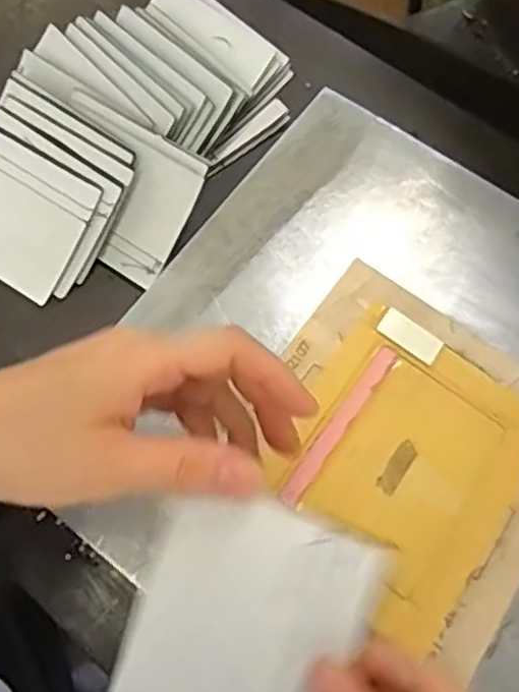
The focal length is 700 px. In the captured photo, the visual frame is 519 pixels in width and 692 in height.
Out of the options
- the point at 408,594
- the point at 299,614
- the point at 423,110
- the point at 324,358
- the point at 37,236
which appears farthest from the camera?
the point at 423,110

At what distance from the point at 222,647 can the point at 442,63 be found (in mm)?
527

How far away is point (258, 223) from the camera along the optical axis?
1.449 ft

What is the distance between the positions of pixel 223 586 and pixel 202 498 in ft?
0.12

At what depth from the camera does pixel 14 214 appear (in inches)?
17.45

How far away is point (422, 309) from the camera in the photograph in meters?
0.41

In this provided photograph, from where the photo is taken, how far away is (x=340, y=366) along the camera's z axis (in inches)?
15.36

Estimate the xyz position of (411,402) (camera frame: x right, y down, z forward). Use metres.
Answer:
(0.080, 0.028, 0.384)

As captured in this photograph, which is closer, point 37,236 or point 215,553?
point 215,553

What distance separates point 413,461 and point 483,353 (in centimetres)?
7.8

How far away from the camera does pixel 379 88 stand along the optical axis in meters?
0.51

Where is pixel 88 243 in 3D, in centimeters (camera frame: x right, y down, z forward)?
(-11.0, -6.6, 44.1)

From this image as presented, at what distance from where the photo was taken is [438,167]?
18.19 inches

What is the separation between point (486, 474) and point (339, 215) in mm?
178

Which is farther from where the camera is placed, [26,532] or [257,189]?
[257,189]

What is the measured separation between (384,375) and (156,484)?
16.1cm

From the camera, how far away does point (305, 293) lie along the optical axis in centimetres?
42.7

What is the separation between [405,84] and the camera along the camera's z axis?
51.6 cm

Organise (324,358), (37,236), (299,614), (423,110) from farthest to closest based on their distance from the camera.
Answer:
(423,110)
(37,236)
(324,358)
(299,614)

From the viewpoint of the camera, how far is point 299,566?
280 millimetres

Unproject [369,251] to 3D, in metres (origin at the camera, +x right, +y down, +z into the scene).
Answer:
(0.069, -0.060, 0.441)

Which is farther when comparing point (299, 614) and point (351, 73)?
point (351, 73)

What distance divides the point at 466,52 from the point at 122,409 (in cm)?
49.7
